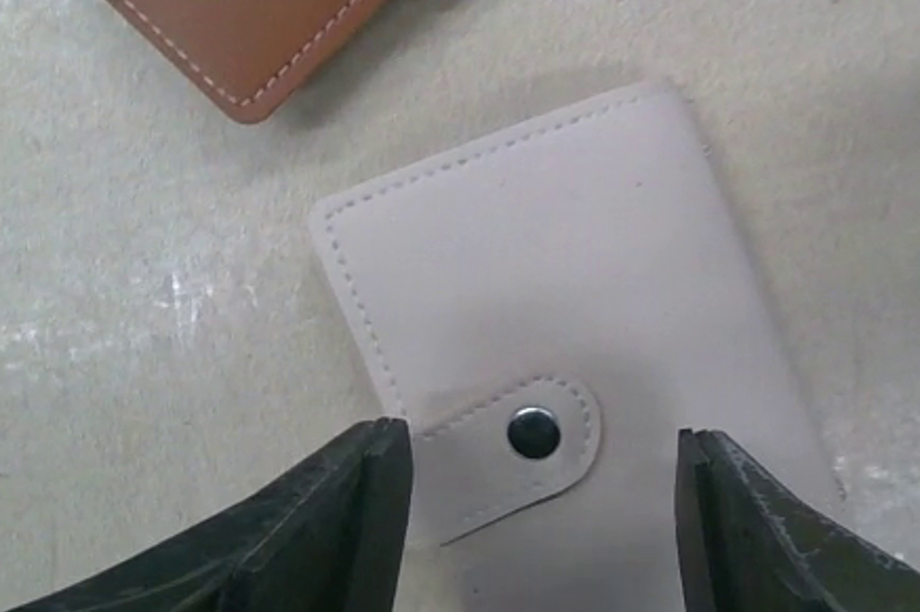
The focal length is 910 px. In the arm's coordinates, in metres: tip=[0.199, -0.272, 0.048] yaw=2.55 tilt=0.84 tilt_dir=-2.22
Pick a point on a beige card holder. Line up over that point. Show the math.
Beige card holder: at (546, 284)
Spot straight below the gripper: (536, 428)
Gap right in the picture ≈ 0.002 m
Gap up in the picture ≈ 0.026 m
Picture right, in the arm's axes = (cos(yaw), sin(yaw)) = (cos(2.55), sin(2.55)) = (-0.830, 0.558)
Picture up, in the arm's axes = (-sin(yaw), cos(yaw)) = (-0.558, -0.830)
Move = gap right × picture right + gap up × picture up = 0.002 × (-0.830, 0.558) + 0.026 × (-0.558, -0.830) = (-0.016, -0.020) m
Target = tip + move = (0.199, -0.272) + (-0.016, -0.020) = (0.183, -0.292) m
Length of the move = √((-0.016)² + (-0.020)²) = 0.026 m
Already lined up (within 0.02 m)? 0.026 ≥ 0.02, so no
